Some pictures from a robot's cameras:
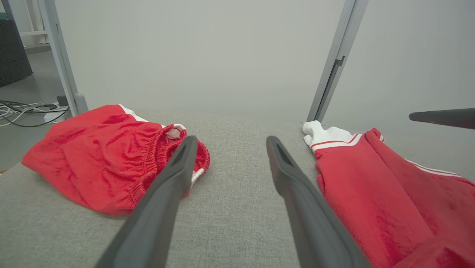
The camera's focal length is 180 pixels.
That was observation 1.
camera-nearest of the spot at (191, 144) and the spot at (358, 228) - the spot at (191, 144)
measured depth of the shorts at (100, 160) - 226 millimeters
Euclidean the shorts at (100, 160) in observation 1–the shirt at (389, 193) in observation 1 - 356 millimeters
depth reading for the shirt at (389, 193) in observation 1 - 208 millimeters
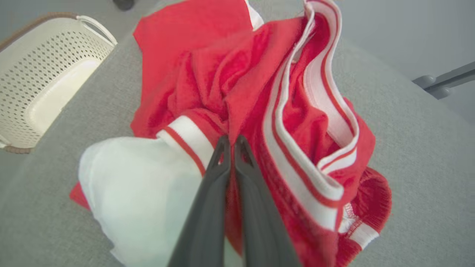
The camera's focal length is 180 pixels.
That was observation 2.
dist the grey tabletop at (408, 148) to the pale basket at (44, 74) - 742 millimeters
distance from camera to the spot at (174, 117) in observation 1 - 406 millimeters
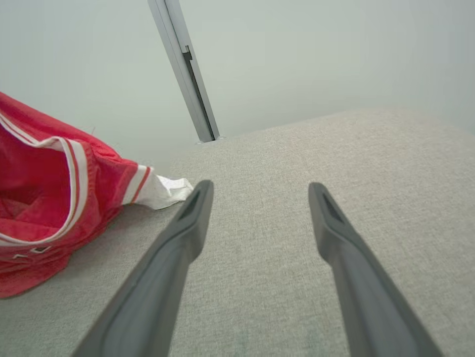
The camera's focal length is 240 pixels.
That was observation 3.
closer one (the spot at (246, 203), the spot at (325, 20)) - the spot at (246, 203)
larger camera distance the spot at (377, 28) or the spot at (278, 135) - the spot at (377, 28)
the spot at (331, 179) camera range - 264 millimeters
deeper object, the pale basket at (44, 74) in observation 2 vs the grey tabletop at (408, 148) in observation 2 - the pale basket
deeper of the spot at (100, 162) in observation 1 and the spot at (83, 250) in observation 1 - the spot at (100, 162) in observation 1
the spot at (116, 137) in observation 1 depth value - 255 millimeters
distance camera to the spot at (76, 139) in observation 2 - 165 millimeters
